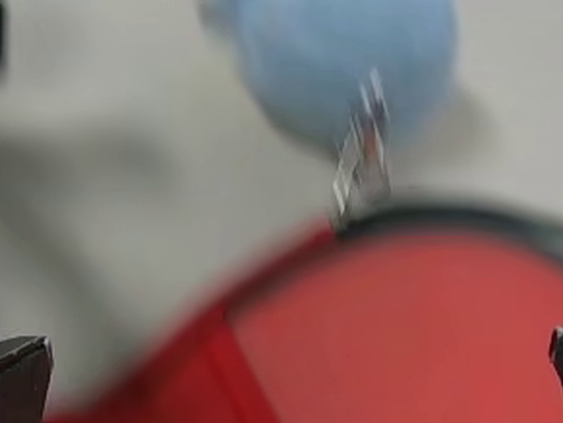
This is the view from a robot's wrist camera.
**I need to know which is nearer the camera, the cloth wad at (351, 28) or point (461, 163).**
Between point (461, 163) and the cloth wad at (351, 28), the nearer to the camera turns out to be the cloth wad at (351, 28).

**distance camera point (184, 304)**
Point (184, 304) has a depth from the camera of 23.7 cm.

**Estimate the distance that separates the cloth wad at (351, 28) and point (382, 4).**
The real-world distance between the cloth wad at (351, 28) and point (382, 4) is approximately 1.2 cm.

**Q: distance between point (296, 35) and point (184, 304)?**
The actual distance between point (296, 35) and point (184, 304) is close to 9.0 cm.

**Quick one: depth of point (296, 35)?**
In this image, the depth of point (296, 35) is roughly 24.2 cm.

